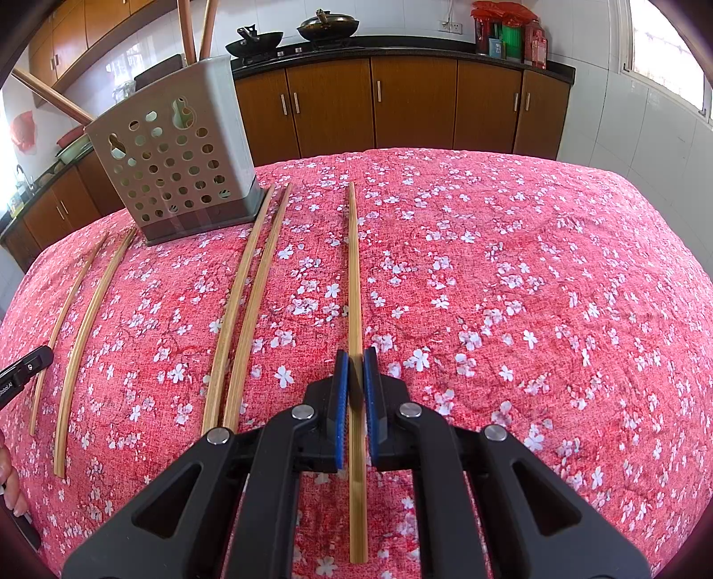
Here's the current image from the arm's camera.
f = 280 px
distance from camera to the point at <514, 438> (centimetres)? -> 6.1 cm.
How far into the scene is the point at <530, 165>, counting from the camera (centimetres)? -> 28.5 cm.
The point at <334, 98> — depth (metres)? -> 1.059 m.
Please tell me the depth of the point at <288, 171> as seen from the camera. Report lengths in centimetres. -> 27.9 cm.
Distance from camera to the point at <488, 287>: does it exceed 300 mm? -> No.
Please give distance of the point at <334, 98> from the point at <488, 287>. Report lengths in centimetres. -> 128.2 cm.
